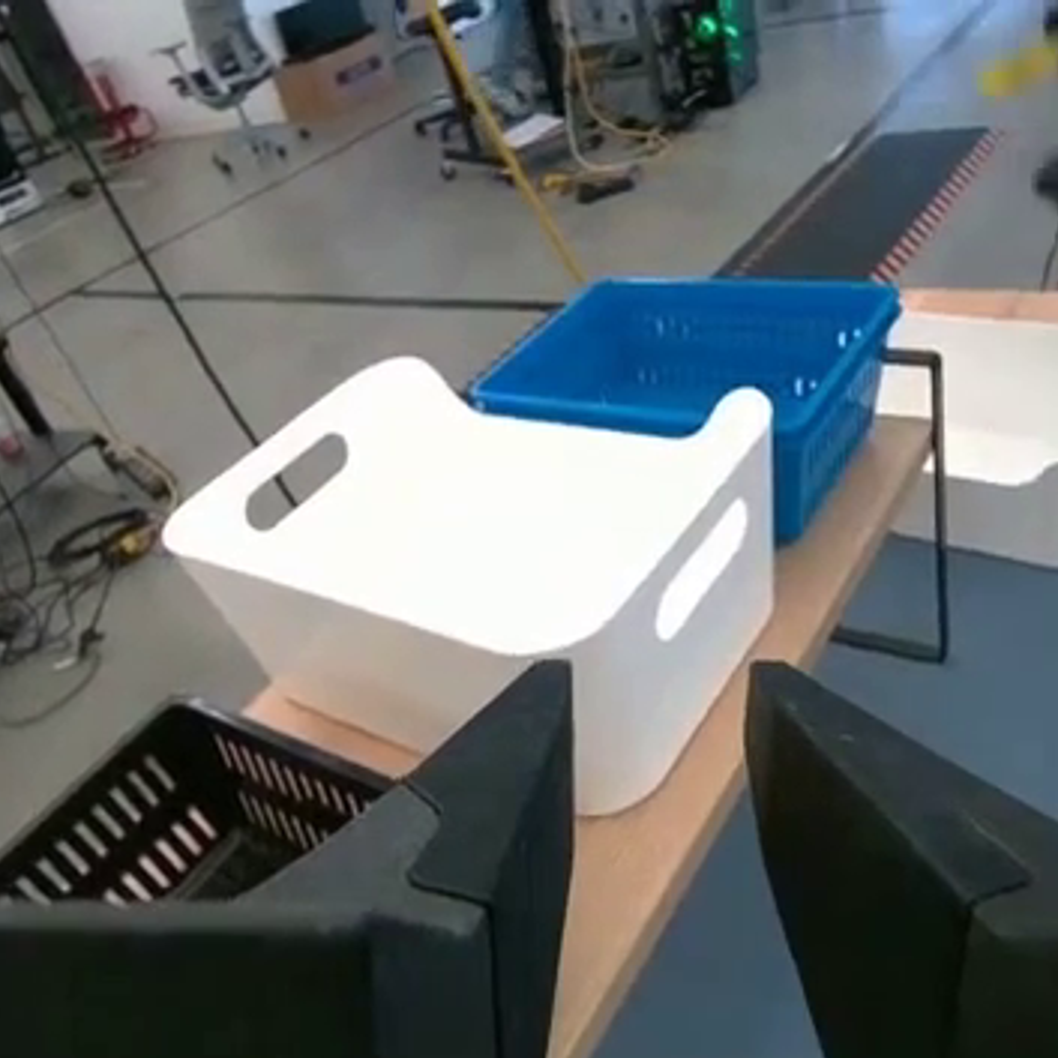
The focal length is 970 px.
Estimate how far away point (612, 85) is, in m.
4.17
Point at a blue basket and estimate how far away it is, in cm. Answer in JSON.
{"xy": [654, 346], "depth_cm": 48.0}
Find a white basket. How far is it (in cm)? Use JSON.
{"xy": [508, 543], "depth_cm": 42.2}
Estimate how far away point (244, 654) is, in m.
2.13
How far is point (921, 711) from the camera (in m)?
0.49
